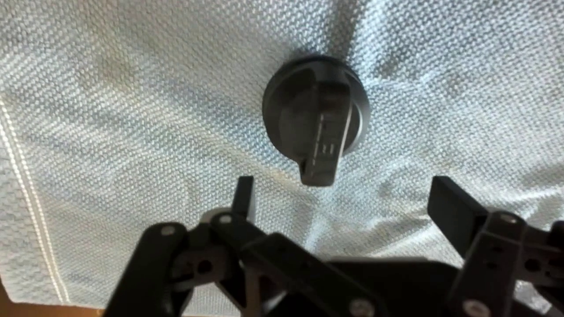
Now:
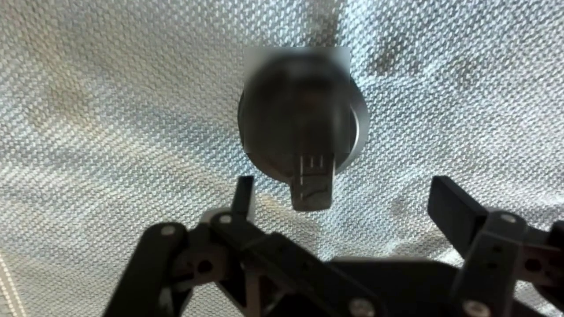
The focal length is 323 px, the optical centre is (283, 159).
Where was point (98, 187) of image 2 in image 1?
[132, 147]
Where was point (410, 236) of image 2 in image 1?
[390, 215]
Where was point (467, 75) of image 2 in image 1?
[455, 86]
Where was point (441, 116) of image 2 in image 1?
[430, 118]
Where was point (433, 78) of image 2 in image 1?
[427, 86]
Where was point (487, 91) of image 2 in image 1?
[470, 101]
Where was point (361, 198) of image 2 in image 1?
[354, 179]
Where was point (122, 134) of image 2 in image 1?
[160, 104]
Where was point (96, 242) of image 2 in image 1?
[123, 194]
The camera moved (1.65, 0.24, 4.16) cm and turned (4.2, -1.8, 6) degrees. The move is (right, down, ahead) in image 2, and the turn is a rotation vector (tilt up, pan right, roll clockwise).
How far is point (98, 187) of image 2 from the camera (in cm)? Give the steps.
Match in image 1: (132, 147)
Lens distortion: small
With the camera's turn undone = (132, 147) rotated by (-4.2, 1.8, -6) degrees = (145, 186)
Parallax in x = 145 − 98 = 47 px
Pixels from centre = 145 − 283 = -138 px
Depth = (focal length × move right − pixels from centre × move ahead) / parallax = (323 × 1.65 − (-138) × 4.16) / 47 = (532.95 − (-574.08)) / 47 = 1107.03 / 47 = 23.6 cm
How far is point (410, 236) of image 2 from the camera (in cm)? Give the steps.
Match in image 1: (390, 215)
Lens distortion: small
With the camera's turn undone = (390, 215) rotated by (-4.2, 1.8, -6) degrees = (410, 228)
Parallax in y = 228 − 236 = -8 px, too small to triangulate
Depth by eye ≈ 28.0 cm
